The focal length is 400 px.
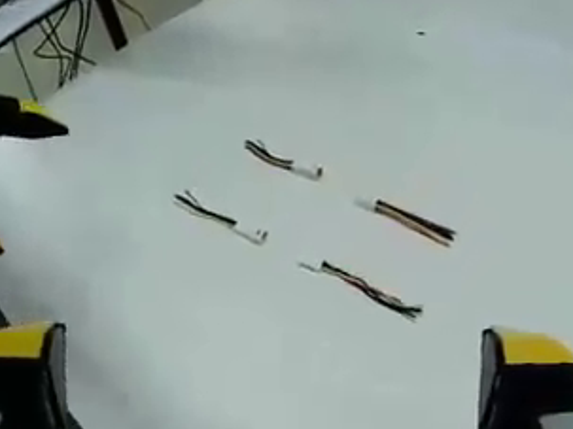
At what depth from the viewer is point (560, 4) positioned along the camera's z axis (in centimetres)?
54.5

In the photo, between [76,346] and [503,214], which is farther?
[503,214]

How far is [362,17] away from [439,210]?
41.4cm

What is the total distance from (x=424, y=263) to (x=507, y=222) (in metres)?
0.080

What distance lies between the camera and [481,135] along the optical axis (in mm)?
350

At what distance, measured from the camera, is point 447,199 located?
0.307 m

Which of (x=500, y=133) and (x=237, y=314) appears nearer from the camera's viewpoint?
(x=237, y=314)

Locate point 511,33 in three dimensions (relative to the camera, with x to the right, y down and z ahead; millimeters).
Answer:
(342, -255, 483)

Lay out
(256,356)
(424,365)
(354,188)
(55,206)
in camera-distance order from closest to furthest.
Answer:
(424,365), (256,356), (354,188), (55,206)

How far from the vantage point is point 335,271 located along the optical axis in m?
0.280

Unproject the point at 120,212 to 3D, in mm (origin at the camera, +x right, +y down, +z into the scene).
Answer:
(-156, 1, 355)

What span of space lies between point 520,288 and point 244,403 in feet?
0.643

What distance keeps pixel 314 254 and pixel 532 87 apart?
33.0 cm

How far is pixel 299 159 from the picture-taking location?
0.367 meters

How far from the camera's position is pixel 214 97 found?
18.52 inches

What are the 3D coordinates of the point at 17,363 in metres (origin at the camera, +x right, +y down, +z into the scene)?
(-0.064, 0.039, 0.077)

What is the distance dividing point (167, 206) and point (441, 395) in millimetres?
272

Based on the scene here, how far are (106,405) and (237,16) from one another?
0.661m

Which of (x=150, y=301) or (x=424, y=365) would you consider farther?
(x=150, y=301)

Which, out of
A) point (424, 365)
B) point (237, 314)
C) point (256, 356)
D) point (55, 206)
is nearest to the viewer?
point (424, 365)

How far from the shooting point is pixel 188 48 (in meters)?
0.598

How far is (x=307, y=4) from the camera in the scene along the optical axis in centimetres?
65.2

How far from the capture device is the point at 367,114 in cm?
39.8
